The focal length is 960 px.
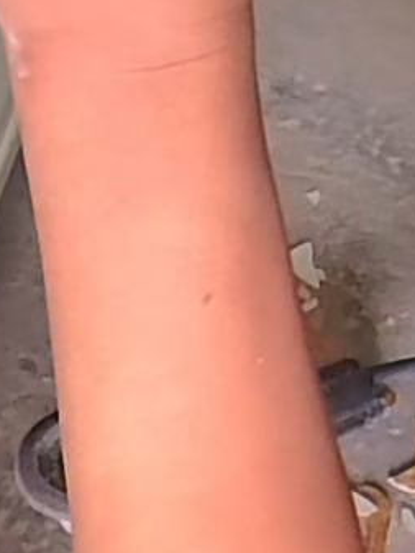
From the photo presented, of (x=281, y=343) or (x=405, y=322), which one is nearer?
(x=281, y=343)

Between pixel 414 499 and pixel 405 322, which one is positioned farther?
pixel 405 322

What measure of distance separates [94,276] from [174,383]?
30 mm

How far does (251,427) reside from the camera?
216mm

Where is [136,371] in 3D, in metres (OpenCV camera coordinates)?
(-0.015, 0.021, 0.210)

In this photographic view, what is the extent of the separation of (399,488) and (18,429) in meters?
0.309

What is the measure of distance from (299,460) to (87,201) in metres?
0.076

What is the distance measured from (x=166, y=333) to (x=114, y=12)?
0.068 metres

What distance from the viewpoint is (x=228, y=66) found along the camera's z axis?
0.699ft

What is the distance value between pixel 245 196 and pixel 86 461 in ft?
0.228

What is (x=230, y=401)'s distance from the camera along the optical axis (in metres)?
0.214

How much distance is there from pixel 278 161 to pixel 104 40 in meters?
0.772

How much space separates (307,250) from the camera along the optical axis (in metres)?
0.893

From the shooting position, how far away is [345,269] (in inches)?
34.97

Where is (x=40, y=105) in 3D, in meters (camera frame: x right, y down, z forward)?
(-0.037, -0.038, 0.216)

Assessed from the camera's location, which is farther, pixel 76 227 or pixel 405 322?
pixel 405 322

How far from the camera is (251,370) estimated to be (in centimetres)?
21.6

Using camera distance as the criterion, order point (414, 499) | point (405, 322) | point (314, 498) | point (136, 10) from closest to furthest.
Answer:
point (136, 10)
point (314, 498)
point (414, 499)
point (405, 322)

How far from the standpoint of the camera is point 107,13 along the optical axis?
0.203 meters

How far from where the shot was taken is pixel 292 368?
0.728 ft

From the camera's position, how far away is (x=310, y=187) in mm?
956

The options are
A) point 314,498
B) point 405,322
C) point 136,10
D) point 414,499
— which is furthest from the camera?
point 405,322

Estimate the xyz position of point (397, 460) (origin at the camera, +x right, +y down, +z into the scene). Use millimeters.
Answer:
(151, 146, 765)
